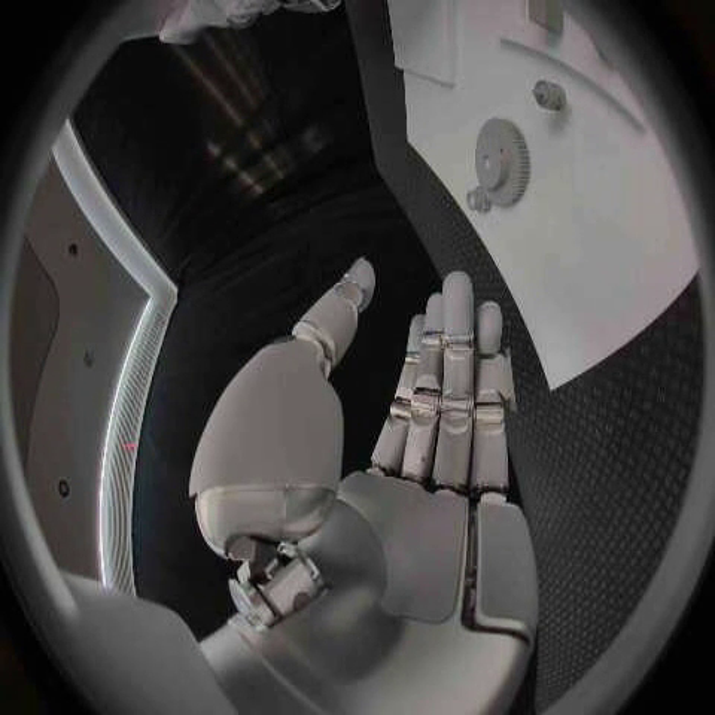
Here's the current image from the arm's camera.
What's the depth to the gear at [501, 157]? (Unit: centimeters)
10 cm
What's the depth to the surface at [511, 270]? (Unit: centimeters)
16 cm
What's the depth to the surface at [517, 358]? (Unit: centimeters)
18 cm
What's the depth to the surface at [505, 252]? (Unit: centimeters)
16 cm
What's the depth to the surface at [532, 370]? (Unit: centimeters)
16 cm
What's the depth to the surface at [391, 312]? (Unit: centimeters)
71 cm
